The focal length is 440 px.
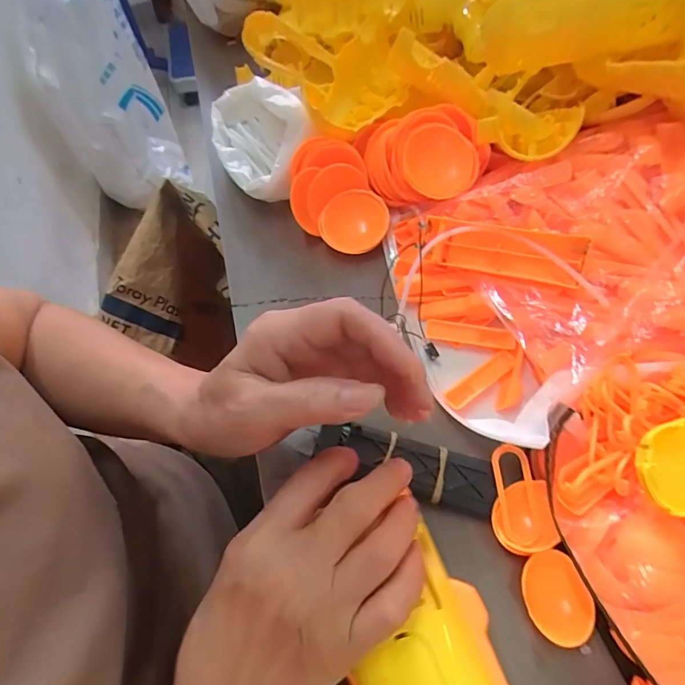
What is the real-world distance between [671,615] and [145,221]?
2.105 ft

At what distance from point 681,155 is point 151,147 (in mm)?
1482

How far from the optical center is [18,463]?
18.6 cm

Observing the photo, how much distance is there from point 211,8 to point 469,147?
0.392m

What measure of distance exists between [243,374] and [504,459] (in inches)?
6.60

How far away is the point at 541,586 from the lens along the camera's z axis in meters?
0.235

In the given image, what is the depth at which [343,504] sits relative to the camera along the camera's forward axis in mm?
193

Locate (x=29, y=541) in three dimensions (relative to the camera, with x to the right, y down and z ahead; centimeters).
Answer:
(-12.5, 8.0, 17.6)

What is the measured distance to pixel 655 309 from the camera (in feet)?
0.866

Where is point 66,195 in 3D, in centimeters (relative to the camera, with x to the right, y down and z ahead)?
(-81.3, -43.4, 129.7)

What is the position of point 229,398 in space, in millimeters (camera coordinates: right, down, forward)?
(-49, 24, 192)

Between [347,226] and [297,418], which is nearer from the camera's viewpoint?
[297,418]

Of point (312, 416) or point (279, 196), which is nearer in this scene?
point (312, 416)

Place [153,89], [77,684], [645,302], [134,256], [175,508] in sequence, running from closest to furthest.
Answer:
[77,684], [645,302], [175,508], [134,256], [153,89]

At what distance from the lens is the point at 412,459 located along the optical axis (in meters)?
0.264

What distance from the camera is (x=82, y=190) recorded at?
4.243 feet

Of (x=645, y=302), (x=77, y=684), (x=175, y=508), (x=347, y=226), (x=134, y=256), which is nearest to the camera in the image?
(x=77, y=684)

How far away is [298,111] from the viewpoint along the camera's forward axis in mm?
378

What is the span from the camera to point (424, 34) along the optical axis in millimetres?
442

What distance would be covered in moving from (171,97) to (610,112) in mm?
1778

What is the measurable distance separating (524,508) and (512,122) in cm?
26.3

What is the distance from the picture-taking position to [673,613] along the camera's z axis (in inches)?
8.27

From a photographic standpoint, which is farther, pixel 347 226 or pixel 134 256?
pixel 134 256
